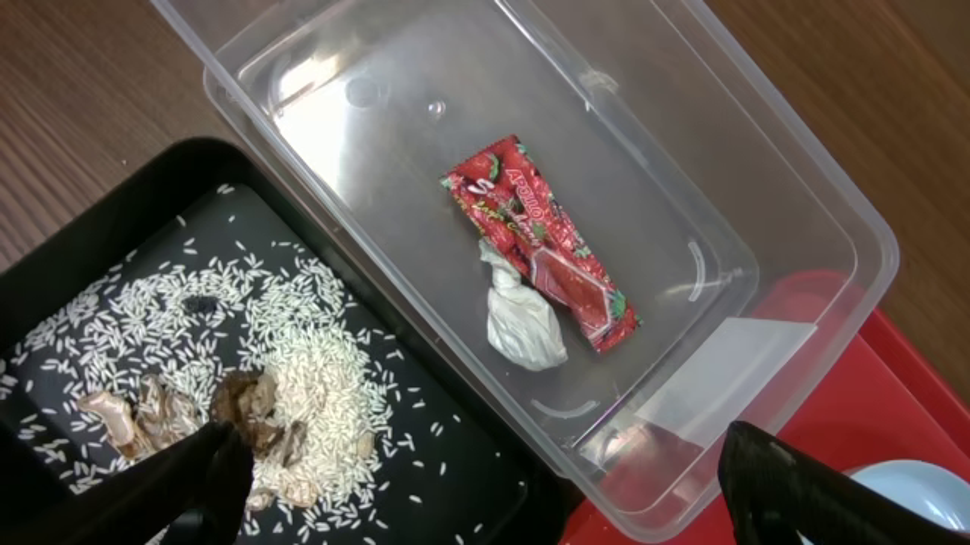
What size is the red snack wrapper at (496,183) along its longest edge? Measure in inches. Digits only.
5.3
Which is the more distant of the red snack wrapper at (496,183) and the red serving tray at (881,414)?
red serving tray
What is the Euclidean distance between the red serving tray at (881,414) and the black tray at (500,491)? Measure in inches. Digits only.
10.4
